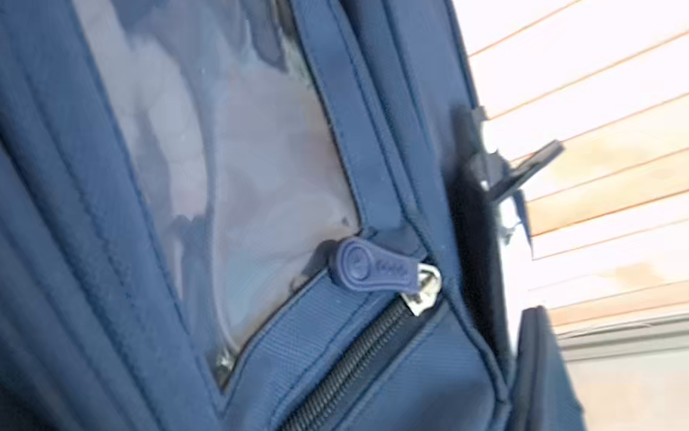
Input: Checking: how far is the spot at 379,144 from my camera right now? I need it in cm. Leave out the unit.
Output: 16.9
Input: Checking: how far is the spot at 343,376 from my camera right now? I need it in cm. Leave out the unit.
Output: 12.8
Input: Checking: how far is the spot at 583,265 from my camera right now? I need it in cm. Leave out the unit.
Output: 74.8
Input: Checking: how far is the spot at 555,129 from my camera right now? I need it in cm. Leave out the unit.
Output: 56.7
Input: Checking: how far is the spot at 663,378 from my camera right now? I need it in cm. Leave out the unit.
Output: 83.6
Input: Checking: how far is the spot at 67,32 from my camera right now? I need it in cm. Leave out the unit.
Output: 7.1
